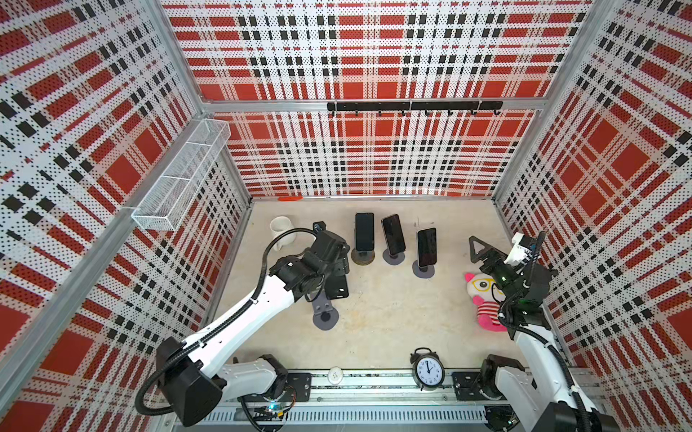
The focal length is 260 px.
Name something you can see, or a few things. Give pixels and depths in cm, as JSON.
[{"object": "black phone right stand", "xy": [426, 255], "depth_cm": 92.2}, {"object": "black phone green edge", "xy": [365, 222], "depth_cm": 94.8}, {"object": "red round disc", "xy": [282, 198], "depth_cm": 123.6}, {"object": "white round button", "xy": [335, 375], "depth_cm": 76.2}, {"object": "black alarm clock", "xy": [429, 372], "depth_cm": 75.0}]
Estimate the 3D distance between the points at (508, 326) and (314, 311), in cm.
53.2
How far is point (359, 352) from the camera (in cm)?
81.7
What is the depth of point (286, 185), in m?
1.23
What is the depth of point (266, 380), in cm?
61.2
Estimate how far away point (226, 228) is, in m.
1.10
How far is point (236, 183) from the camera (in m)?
1.15
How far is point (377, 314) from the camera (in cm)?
90.1
